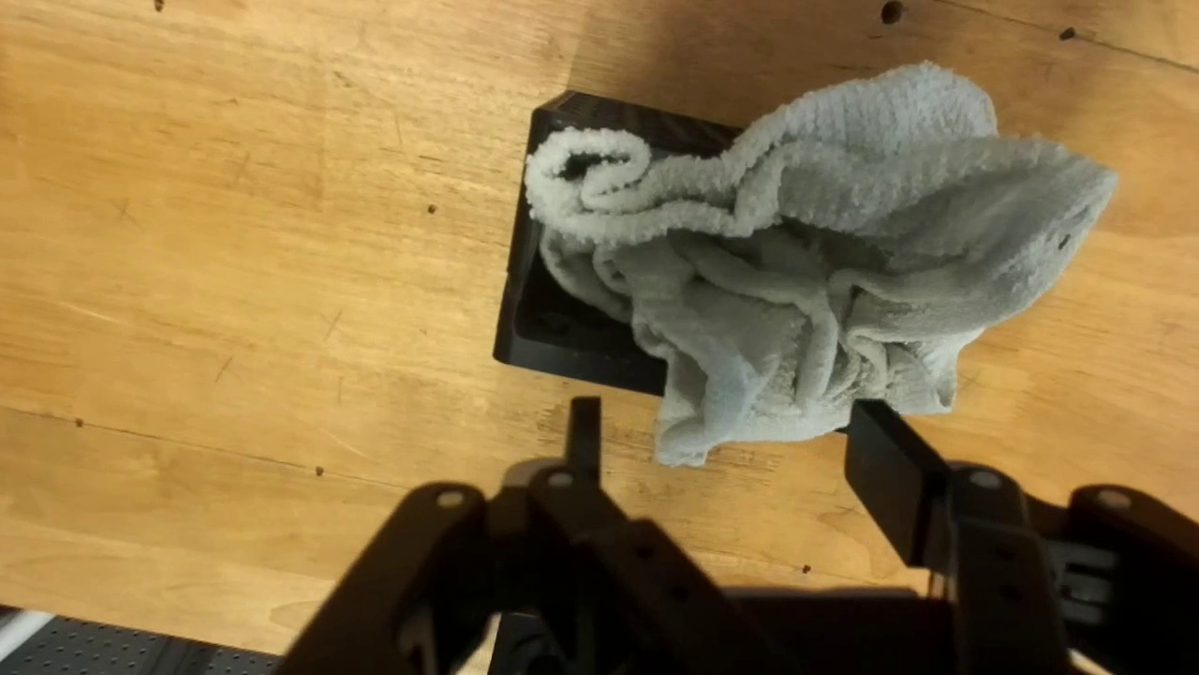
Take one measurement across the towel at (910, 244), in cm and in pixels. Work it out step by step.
Actual size: about 13.9 cm
Endpoints: (592, 304), (1102, 209)
Apparent size = sqrt((1102 - 592)^2 + (304 - 209)^2) = 519 px
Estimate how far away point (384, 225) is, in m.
0.338
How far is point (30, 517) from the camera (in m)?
0.413
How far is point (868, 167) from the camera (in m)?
0.170
